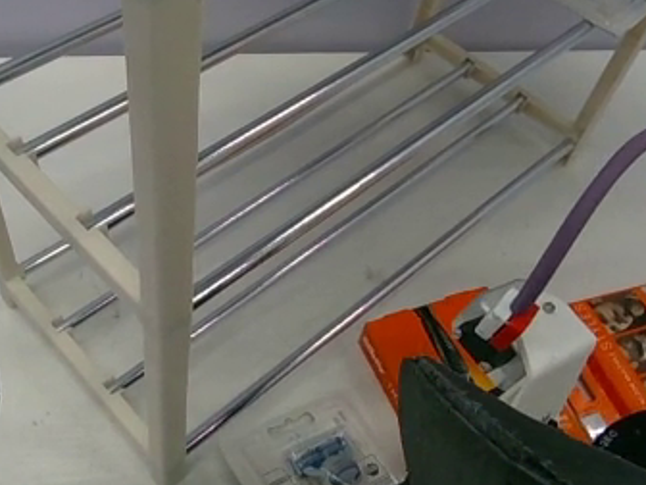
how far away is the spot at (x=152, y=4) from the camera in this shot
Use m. About 0.182 m
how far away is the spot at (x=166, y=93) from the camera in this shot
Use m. About 0.207 m
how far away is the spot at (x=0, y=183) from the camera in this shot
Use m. About 0.576 m
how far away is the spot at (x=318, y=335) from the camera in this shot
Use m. About 0.534 m
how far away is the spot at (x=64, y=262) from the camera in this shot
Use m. About 0.538 m
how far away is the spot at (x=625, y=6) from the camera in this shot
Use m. About 0.491 m
